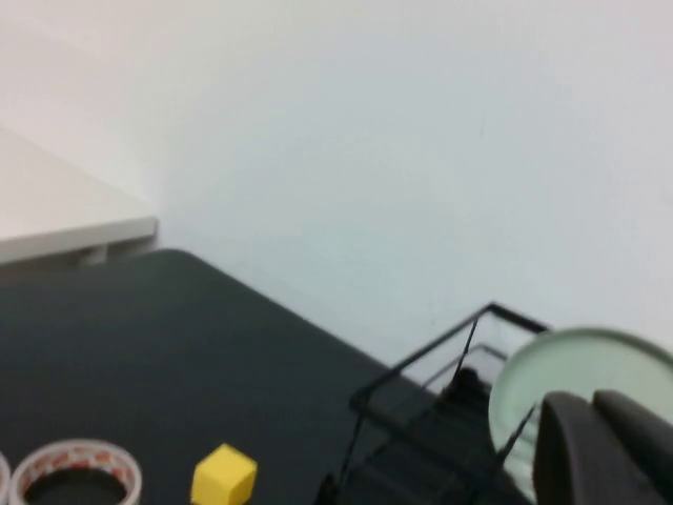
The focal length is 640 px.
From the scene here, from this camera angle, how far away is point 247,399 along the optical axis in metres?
0.607

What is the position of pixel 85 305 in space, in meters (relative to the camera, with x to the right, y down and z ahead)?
(-0.266, 0.042, 0.686)

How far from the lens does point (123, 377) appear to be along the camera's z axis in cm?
59.4

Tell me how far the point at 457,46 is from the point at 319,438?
0.420 meters

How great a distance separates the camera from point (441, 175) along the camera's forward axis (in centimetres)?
71.1

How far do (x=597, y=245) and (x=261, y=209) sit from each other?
0.427m

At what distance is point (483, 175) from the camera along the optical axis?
2.247 feet

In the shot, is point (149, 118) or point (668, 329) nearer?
point (668, 329)

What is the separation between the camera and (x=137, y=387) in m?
0.586

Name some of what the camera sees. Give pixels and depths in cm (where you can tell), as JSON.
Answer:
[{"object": "rack", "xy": [421, 405], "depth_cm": 64.9}, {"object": "plate", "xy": [573, 368]}]

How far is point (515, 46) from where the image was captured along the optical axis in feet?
2.090

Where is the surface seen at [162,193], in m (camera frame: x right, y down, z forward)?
(-0.259, -0.111, 0.964)

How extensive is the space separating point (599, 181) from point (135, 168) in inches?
26.53

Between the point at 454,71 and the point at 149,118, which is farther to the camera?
the point at 149,118

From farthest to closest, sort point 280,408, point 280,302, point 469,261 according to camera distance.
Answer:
point 280,302 > point 469,261 > point 280,408

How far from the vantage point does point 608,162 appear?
61.7cm

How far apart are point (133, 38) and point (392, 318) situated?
55.0 cm

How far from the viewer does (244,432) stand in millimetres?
564
